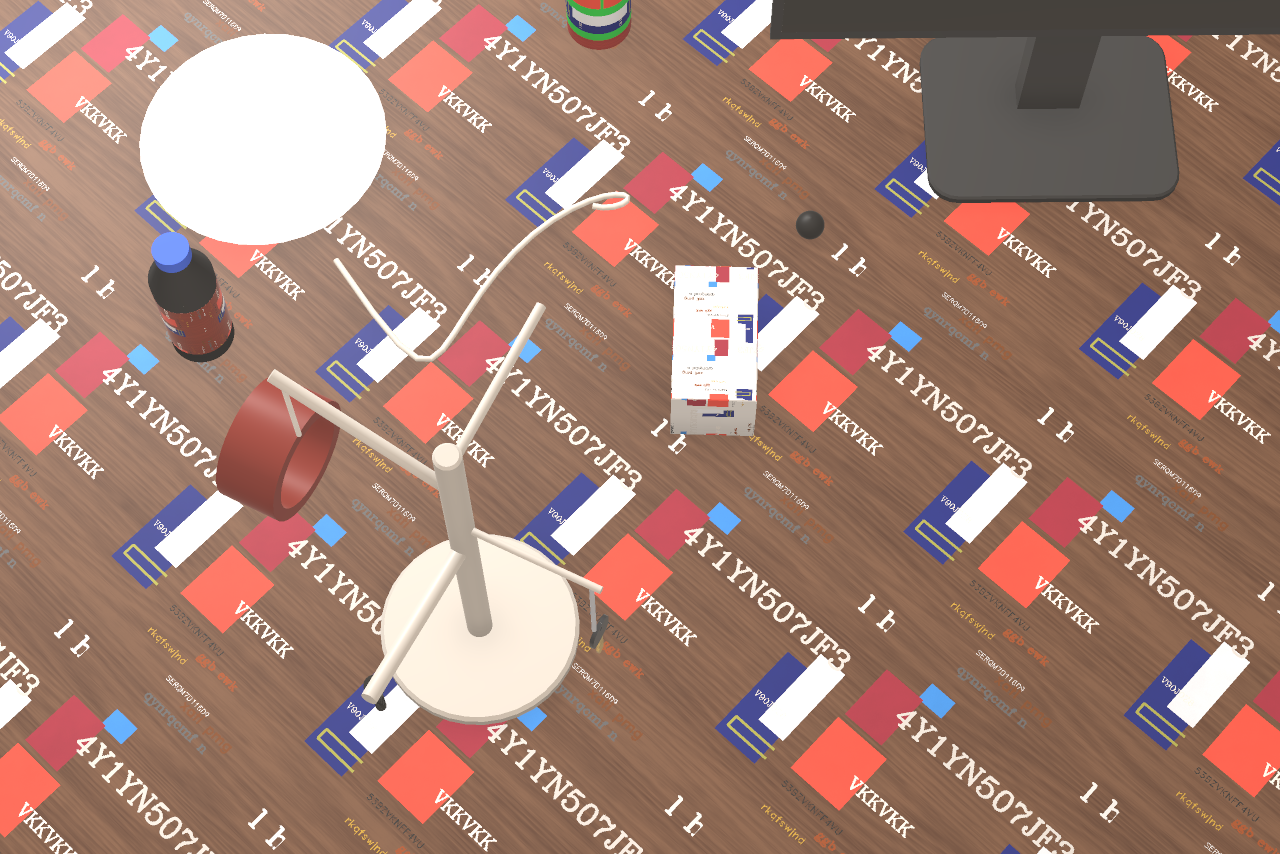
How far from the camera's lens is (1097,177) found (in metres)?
2.051

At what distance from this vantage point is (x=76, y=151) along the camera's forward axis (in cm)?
207.7

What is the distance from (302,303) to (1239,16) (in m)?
0.822

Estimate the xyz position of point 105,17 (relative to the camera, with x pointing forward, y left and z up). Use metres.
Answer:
(2.136, 0.487, 0.373)

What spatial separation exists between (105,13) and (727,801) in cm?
92.2

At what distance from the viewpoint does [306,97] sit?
82.47 inches

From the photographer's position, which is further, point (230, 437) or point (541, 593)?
point (541, 593)

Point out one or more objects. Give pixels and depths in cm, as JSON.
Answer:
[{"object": "monitor", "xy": [1039, 87], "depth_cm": 204.9}, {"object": "bottle", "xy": [189, 299], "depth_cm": 189.3}]

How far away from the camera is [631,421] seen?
1966 millimetres

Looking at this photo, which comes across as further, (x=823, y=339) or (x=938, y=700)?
(x=823, y=339)

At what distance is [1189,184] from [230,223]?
0.838 meters

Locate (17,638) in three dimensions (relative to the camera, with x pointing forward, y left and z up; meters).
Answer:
(1.888, 0.501, -0.170)

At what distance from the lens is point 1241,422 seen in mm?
1963

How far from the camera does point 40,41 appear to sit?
2.125 m

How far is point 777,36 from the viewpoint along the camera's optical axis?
1.956 m

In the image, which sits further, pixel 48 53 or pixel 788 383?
pixel 48 53

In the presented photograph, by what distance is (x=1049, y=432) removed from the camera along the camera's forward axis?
77.18 inches

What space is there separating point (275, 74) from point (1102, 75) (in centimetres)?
74.0
